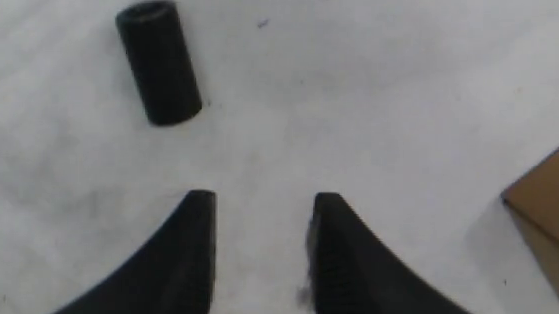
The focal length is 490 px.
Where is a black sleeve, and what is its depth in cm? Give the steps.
Pixel: (160, 60)
Opposite edges: (142, 2), (175, 124)
Apparent size = sqrt((175 - 142)^2 + (124 - 2)^2) = 126 px
True size: about 3.9 cm
Distance = focal length * true size / apparent size = 490 * 3.9 / 126 = 15.2 cm
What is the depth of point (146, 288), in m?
0.075
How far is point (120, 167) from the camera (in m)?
0.173
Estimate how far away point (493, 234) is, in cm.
24.0
